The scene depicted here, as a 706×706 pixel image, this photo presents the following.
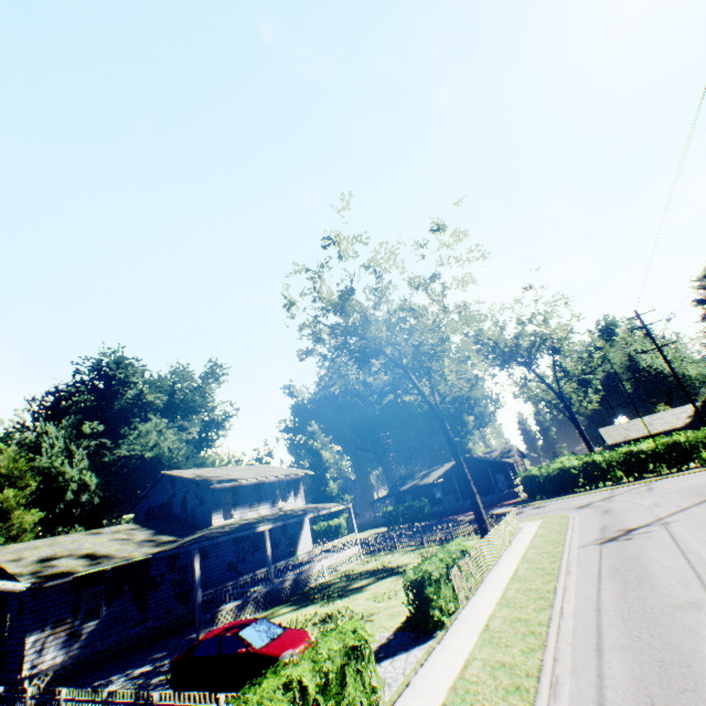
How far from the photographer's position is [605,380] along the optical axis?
7562cm

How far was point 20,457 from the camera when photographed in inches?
1216

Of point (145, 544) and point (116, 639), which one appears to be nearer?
point (116, 639)

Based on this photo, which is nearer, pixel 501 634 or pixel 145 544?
pixel 501 634

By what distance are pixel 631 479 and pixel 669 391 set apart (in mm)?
46700

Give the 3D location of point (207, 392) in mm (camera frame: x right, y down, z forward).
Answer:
(-19365, 5228, 47125)

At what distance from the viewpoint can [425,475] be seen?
59156 millimetres

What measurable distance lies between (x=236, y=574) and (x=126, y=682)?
11.0 metres

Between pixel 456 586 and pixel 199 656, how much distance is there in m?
9.04

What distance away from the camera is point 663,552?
1339 cm

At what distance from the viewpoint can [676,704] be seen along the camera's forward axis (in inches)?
241

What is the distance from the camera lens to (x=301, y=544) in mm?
31078

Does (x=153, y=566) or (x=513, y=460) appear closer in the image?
(x=153, y=566)

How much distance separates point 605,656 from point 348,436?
68.1 m

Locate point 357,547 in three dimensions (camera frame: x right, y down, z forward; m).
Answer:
(0.41, 16.25, 29.45)

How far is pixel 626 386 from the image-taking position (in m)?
71.9

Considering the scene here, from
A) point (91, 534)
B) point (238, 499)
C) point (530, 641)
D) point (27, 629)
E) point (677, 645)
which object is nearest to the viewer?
point (677, 645)

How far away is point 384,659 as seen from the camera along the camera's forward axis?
1057 cm

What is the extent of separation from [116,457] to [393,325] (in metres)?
34.8

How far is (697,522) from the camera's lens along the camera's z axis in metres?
16.0

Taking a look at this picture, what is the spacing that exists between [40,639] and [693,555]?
88.9ft

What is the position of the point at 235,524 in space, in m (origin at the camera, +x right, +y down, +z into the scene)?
(-8.02, 11.71, 24.09)

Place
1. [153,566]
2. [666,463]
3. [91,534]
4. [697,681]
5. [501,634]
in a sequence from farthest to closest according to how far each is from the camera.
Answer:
[666,463]
[91,534]
[153,566]
[501,634]
[697,681]
